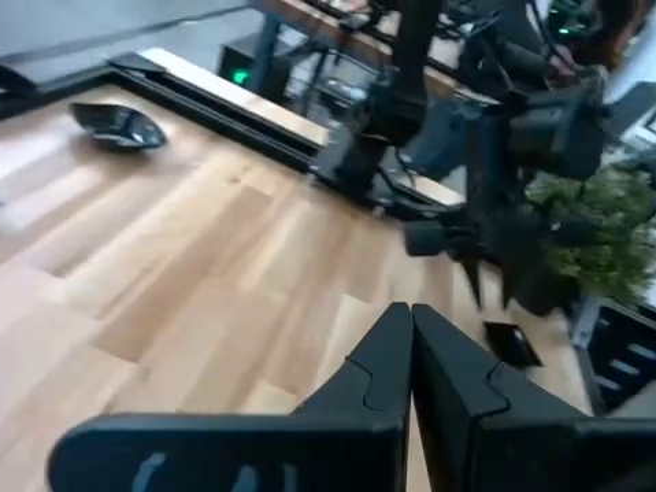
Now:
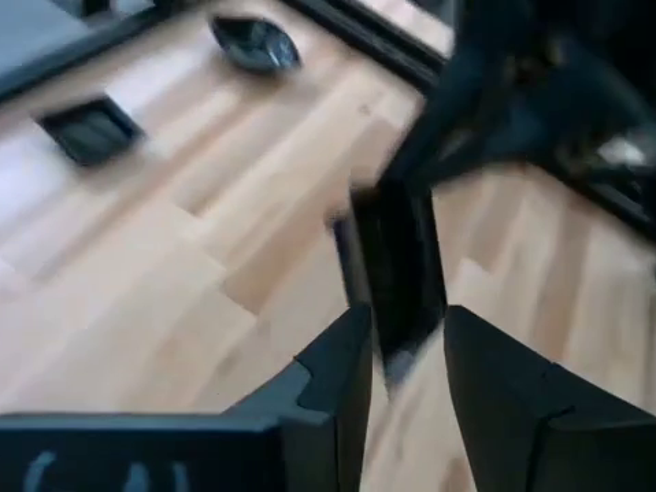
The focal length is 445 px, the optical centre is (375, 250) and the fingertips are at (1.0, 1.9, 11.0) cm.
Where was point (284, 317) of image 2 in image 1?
[165, 363]
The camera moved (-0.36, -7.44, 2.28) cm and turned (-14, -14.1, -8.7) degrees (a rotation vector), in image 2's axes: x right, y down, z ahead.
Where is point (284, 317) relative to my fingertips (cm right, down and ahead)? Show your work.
Same point in image 1: (165, 363)
Lens distortion: small
Without the rotation = (165, 363) rotated by (14, 14.1, 8.7) degrees = (285, 226)
Shift in y = 226 - 317 = -91 px
Pixels from centre = 226 - 250 = -24 px
Depth = (focal length * move down - pixels from centre * move ahead) / shift = (445 * (-7.44) - (-24) * 2.28) / (-91) = (-3310.8 - (-54.72)) / (-91) = -3256.08 / (-91) = 35.8 cm
Right of the camera = (x - centre x) * depth / focal length = (284 - 375) * 35.8 / 445 = -7.3 cm
Down from the camera = (y - centre y) * depth / focal length = (317 - 250) * 35.8 / 445 = 5.4 cm
Offset = (right, down, depth) - fingertips = (-7.3, 5.4, 35.8) - (1.0, 1.9, 11.0) = (-8.3, 3.5, 24.8) cm
Between the fingers? no
